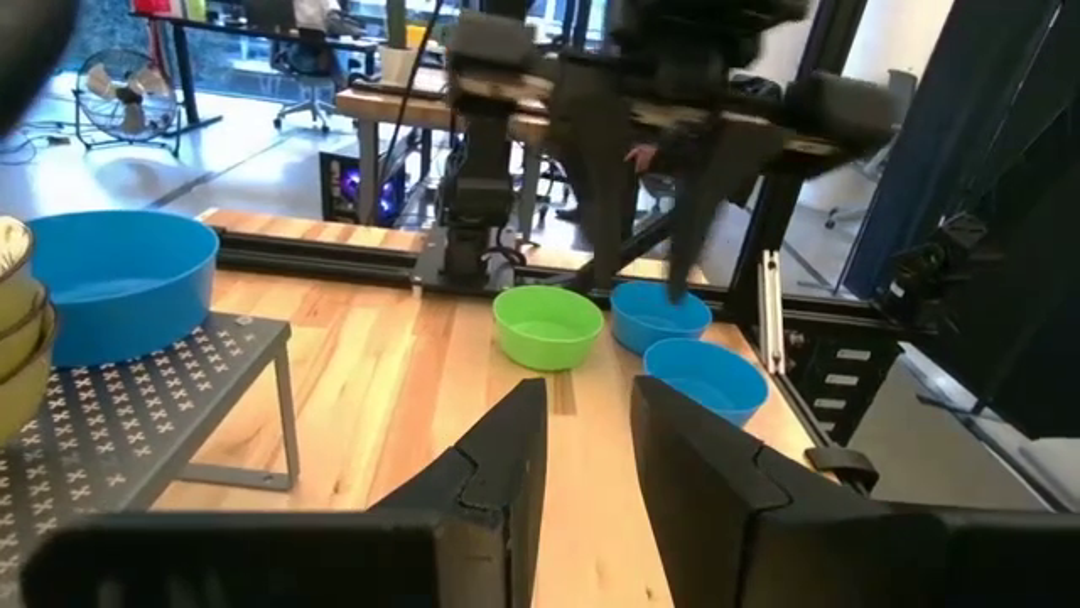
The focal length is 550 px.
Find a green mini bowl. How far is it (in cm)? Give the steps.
Pixel: (549, 320)
Edges: (498, 328), (601, 328)
Size in pixels = 601 − 498 = 103 px
True size ≈ 11.3 cm
Distance from the camera = focal length × true size ÷ size in pixels = 550 × 11.3 ÷ 103 = 60.3 cm
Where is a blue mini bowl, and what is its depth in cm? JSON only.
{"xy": [122, 262], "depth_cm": 34.1}
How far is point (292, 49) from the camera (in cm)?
369.6
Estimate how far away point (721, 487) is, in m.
0.067
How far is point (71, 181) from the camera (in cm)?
292.2
